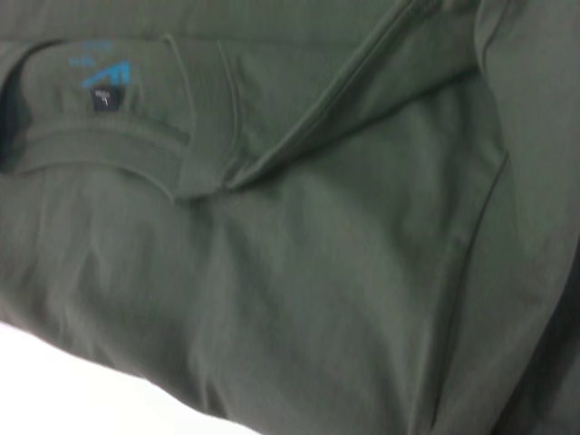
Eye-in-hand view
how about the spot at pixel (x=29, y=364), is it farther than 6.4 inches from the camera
Yes
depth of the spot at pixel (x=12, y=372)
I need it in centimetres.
Depth: 31.5 centimetres.
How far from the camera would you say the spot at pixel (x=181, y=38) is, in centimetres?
I'd estimate 31.3 centimetres.
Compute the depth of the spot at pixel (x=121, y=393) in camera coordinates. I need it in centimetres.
Around 28.2 centimetres.
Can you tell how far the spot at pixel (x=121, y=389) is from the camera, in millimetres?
About 283 millimetres from the camera.
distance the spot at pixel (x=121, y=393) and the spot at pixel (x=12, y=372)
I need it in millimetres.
I'd say 80 millimetres.
